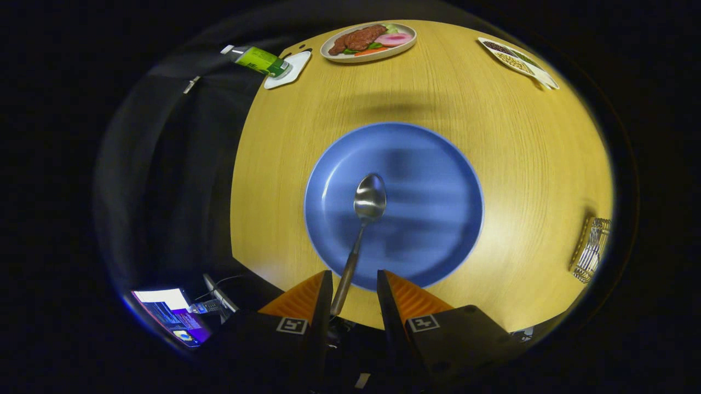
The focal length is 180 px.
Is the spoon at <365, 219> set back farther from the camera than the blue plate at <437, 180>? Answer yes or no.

yes

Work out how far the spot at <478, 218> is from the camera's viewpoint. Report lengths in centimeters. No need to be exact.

approximately 14cm

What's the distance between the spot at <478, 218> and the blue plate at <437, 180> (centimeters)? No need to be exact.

approximately 6cm

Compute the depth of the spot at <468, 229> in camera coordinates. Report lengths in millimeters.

approximately 155mm

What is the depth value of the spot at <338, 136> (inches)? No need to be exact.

approximately 10in

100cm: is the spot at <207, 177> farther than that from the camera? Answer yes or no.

no

